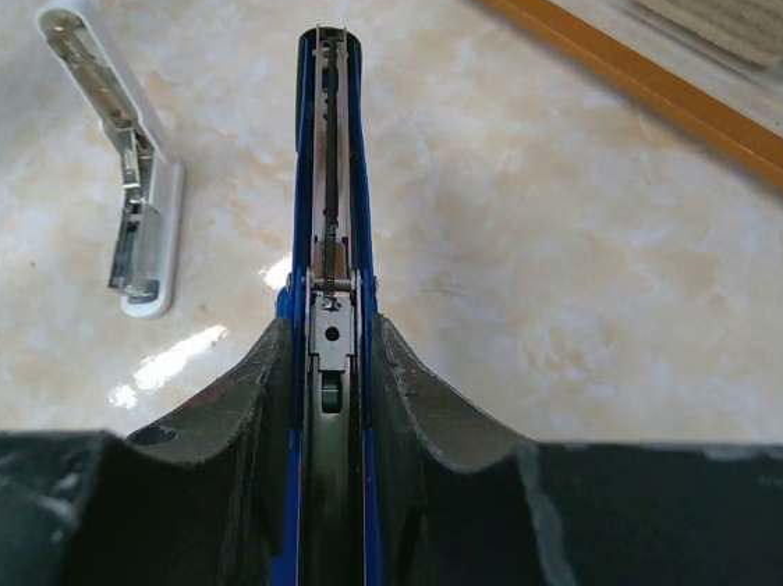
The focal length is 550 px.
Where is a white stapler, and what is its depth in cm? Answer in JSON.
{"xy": [126, 176], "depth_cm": 32.0}
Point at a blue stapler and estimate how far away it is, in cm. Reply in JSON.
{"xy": [333, 155], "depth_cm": 17.5}
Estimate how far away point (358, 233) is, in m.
0.163
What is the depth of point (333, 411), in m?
0.134
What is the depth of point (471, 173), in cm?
30.8
